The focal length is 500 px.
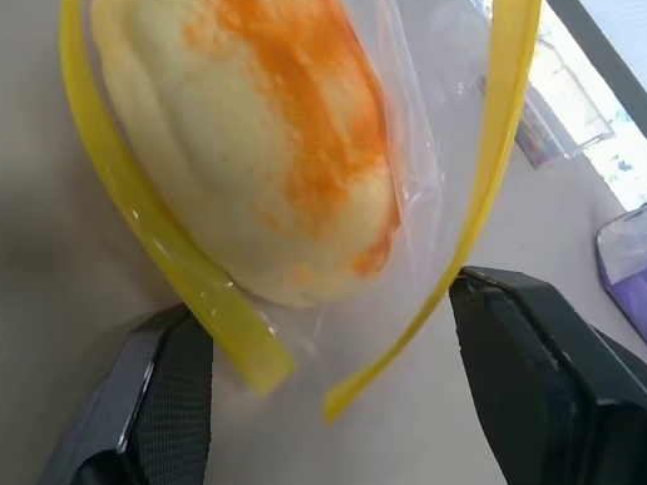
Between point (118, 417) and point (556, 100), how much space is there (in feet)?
1.400

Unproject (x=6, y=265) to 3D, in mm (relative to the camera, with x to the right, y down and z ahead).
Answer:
(-54, 4, 81)

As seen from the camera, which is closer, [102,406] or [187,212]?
[102,406]

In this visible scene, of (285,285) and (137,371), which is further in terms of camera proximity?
(285,285)

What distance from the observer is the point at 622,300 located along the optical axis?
32.8 centimetres

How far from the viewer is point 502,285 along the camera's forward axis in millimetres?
81

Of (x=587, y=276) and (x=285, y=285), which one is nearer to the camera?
(x=285, y=285)

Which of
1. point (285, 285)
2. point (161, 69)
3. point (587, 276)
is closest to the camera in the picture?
point (161, 69)

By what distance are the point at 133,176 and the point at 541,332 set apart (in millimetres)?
77

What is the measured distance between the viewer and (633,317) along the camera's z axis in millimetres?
328

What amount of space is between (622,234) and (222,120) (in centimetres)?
37.1

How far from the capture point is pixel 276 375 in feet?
0.340

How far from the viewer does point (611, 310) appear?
0.315m

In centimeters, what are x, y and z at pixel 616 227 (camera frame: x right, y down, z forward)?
(22.1, -1.1, 38.6)

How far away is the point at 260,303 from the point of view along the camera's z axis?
0.104m

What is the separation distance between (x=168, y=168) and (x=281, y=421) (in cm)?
5.6

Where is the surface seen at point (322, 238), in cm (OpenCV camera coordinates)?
(0.0, -0.1, 8.8)

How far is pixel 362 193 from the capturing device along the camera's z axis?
0.083 metres

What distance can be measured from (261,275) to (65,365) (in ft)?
0.130

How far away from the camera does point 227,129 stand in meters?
0.081

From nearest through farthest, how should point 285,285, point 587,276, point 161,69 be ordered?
point 161,69, point 285,285, point 587,276

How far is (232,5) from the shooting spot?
0.073 meters
